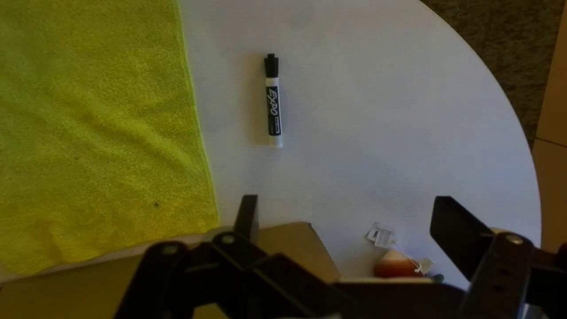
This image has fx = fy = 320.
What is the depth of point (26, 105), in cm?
37.3
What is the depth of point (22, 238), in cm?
42.7
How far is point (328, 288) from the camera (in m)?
0.085
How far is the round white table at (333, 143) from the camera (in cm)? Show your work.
Physical size ≈ 49.8 cm
Edges: (204, 143), (527, 143)
Apparent size = 527 − 204 = 323 px
Distance = focal length × physical size ÷ apparent size = 320 × 49.8 ÷ 323 = 49.3 cm
